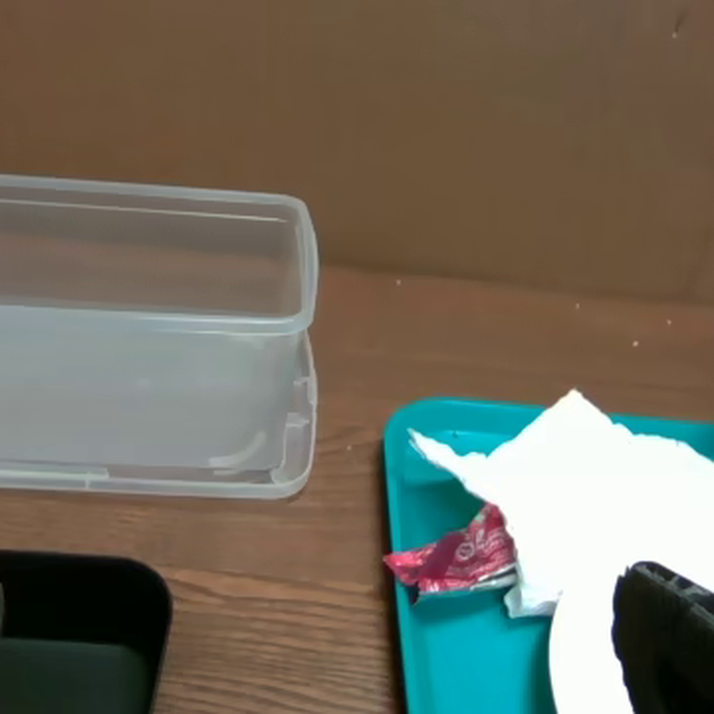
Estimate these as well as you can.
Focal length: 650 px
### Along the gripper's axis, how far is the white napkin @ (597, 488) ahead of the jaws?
20.3 centimetres

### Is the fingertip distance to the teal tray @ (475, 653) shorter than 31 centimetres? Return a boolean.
true

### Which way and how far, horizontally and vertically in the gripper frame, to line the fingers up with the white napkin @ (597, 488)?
15.0 centimetres to the right, 13.7 centimetres down

